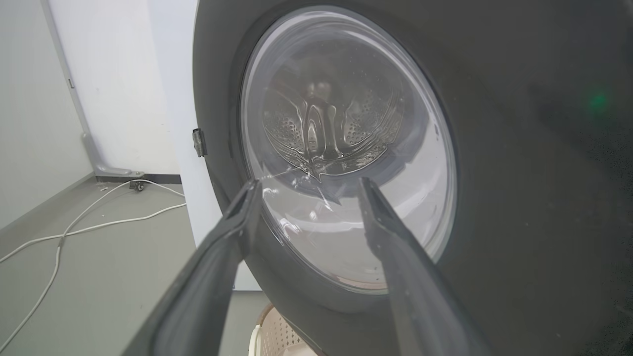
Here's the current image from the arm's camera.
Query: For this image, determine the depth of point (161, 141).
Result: 1055 mm
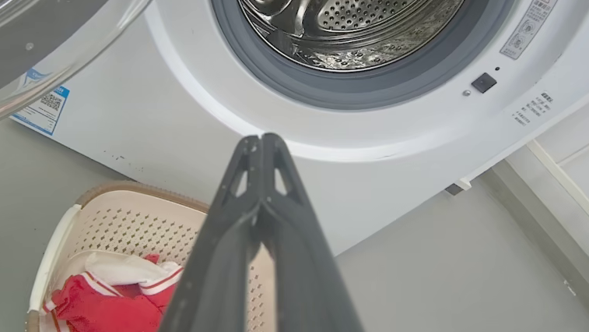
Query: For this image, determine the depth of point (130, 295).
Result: 496 mm
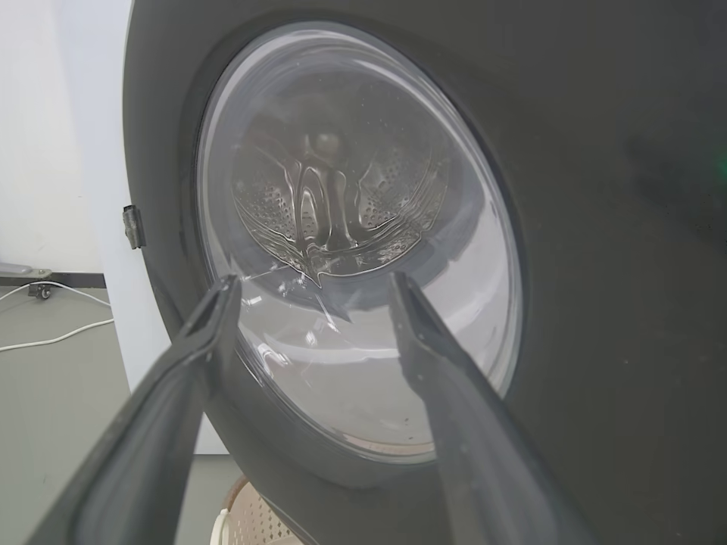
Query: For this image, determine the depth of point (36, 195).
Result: 906 mm
